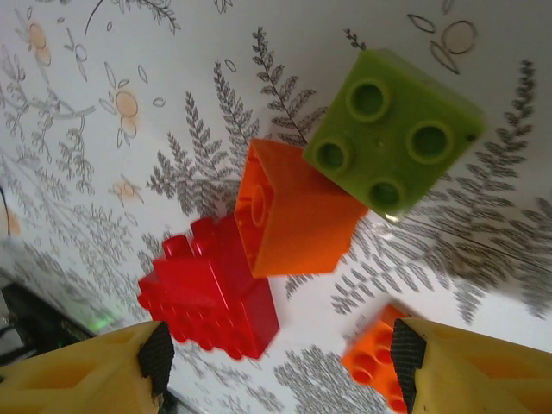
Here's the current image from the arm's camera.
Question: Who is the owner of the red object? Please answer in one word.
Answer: Unknown

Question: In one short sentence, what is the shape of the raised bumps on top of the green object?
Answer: The raised bumps are round.

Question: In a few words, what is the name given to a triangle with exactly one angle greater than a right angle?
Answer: An obtuse triangle

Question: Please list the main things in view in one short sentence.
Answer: Several toy bricks, a surface with a plant pattern, and two gripper fingers are in view.

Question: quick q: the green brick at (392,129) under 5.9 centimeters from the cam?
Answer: No

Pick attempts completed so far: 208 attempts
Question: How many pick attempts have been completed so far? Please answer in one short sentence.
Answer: So far, 208 attempts have been completed.

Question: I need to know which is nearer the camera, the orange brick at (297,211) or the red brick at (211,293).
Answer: The orange brick

